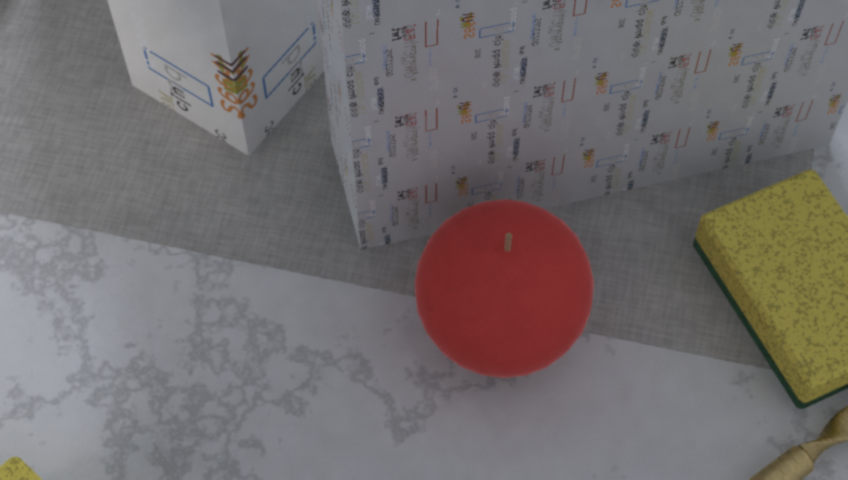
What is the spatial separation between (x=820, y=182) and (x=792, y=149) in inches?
1.44

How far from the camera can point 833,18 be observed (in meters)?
0.601

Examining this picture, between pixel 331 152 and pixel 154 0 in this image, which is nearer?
pixel 154 0

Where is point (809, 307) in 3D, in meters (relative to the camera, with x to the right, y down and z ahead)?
(0.158, 0.028, 0.626)

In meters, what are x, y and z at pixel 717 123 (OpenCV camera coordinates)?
(0.125, -0.049, 0.650)

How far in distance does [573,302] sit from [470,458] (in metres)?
0.080

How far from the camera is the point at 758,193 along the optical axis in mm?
652

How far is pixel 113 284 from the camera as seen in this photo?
0.661 m

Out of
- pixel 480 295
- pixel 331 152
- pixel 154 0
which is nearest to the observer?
pixel 480 295

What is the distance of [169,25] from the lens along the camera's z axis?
63.6cm

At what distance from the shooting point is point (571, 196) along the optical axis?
2.208ft

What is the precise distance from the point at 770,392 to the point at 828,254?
6.2 cm

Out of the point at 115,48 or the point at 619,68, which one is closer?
the point at 619,68

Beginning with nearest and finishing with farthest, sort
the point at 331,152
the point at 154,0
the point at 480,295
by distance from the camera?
1. the point at 480,295
2. the point at 154,0
3. the point at 331,152

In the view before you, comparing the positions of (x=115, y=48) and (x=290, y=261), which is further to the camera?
(x=115, y=48)

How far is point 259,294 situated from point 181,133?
0.299ft

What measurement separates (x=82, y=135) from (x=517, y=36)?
0.776ft

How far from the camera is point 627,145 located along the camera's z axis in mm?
647

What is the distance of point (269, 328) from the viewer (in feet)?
2.133

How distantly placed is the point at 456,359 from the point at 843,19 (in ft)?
0.668

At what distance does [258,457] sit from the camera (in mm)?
622

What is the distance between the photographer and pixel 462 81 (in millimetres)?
574

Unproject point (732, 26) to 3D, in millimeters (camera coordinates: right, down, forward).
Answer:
(119, -82, 588)
